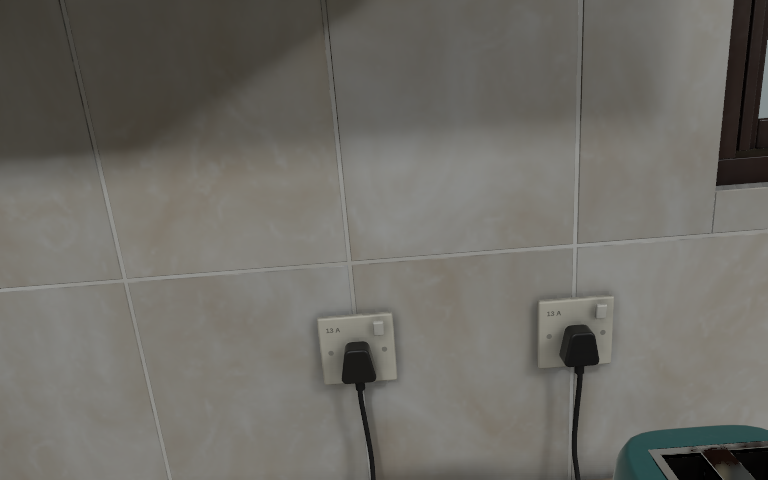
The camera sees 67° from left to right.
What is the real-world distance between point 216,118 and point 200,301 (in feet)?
0.674

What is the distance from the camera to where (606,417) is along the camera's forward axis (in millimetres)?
706

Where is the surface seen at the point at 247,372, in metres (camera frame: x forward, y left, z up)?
(0.679, 0.160, -0.155)

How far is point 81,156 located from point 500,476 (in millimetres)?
614

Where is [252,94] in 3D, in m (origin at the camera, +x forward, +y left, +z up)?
(0.585, 0.133, 0.147)

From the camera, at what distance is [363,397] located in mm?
693

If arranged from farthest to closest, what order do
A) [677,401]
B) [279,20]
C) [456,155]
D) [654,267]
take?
[677,401] > [654,267] > [456,155] > [279,20]

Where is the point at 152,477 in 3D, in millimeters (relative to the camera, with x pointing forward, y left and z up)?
(721, 288, -296)

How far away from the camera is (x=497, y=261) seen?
643 millimetres

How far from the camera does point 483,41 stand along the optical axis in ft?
1.880

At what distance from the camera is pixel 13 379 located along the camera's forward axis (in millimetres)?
677

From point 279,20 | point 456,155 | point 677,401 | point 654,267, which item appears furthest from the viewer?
point 677,401

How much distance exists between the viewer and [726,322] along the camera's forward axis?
0.670m

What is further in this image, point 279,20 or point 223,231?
point 223,231

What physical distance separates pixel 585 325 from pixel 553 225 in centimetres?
12.1

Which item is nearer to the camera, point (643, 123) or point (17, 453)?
point (643, 123)

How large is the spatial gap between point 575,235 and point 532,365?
0.537ft

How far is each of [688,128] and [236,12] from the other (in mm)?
473

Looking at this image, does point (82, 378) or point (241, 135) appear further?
point (82, 378)

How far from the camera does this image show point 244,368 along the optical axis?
2.223 feet

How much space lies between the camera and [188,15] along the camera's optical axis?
1.842 feet

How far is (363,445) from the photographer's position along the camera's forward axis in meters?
0.712

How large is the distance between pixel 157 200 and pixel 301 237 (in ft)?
0.514
